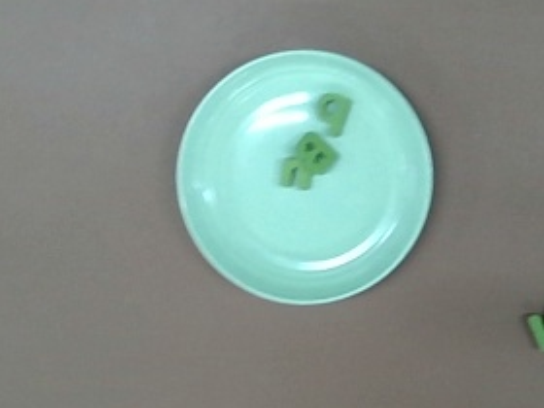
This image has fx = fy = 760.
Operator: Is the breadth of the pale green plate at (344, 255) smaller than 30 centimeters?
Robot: yep
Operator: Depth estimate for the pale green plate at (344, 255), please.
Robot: 616 millimeters
